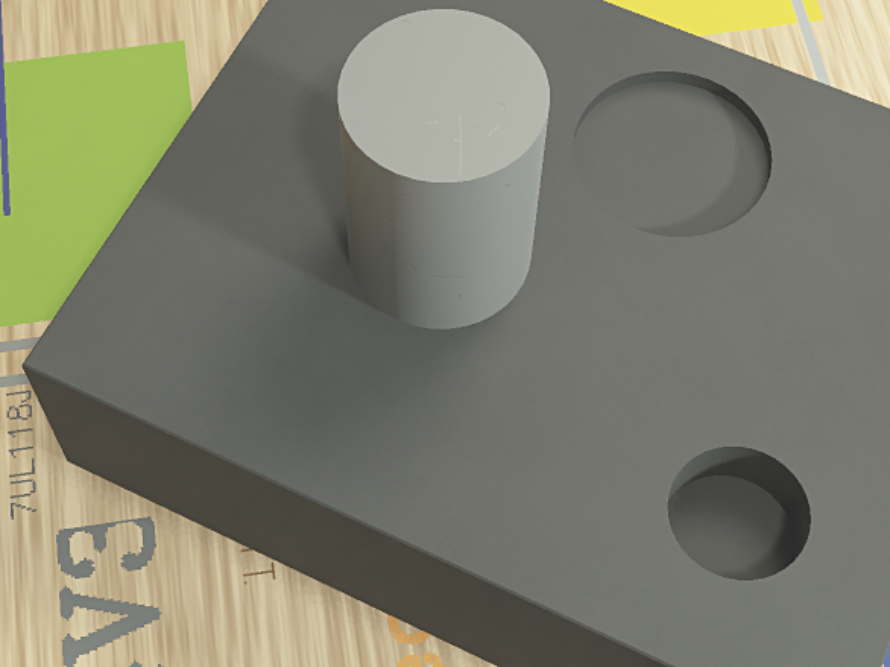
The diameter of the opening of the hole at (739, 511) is 30mm.
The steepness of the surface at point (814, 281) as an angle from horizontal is 0°.
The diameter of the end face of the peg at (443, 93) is 42mm.
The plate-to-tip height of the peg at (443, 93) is 60mm.
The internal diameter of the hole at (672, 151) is 47mm.
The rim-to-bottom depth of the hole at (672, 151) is 4mm.
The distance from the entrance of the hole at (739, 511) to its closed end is 16mm.
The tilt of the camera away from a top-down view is 27°.
